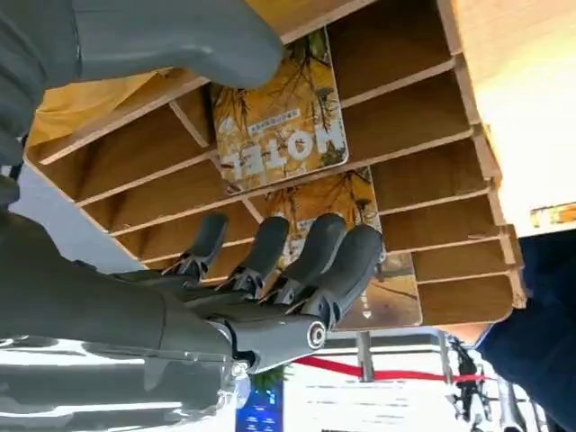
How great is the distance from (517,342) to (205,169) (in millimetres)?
544

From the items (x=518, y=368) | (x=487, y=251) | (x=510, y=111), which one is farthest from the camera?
(x=518, y=368)

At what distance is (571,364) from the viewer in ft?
1.71

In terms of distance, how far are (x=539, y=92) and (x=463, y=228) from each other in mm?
134

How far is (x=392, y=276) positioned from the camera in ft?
0.62

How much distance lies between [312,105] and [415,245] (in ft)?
0.27

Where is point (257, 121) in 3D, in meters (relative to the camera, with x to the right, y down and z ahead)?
(-0.011, -0.034, 0.138)

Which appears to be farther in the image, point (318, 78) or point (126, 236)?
point (126, 236)

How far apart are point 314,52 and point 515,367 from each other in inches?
22.98

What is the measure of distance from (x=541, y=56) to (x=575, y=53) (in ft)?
0.06

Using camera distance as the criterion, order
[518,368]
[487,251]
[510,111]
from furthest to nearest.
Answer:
[518,368] → [510,111] → [487,251]

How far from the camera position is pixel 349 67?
129mm

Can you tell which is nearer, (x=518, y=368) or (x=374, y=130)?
(x=374, y=130)

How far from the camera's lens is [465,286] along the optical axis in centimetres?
20.0

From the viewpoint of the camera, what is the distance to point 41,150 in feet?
0.59

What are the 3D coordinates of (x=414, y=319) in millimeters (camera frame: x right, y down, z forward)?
(60, 50, 186)

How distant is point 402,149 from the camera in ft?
0.45

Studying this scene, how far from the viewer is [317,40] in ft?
0.42

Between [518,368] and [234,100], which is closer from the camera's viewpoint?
[234,100]

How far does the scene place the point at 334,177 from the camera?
0.17 meters

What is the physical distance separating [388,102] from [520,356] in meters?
0.54

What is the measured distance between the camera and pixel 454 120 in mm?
129

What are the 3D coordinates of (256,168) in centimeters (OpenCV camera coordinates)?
(-1.1, -1.7, 13.8)
